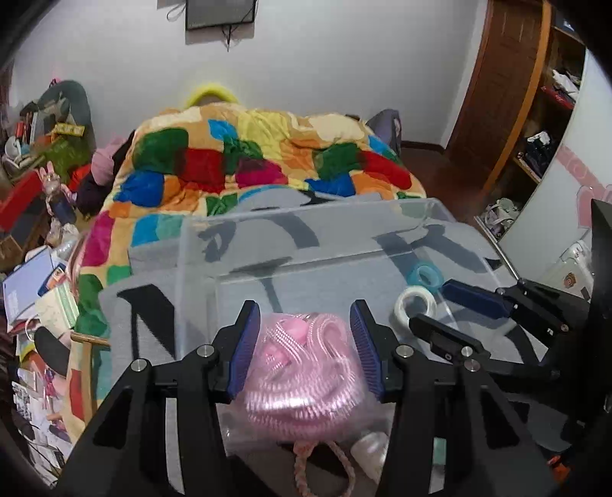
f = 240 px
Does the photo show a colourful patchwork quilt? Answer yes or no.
yes
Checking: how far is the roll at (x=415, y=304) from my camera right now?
21.3 cm
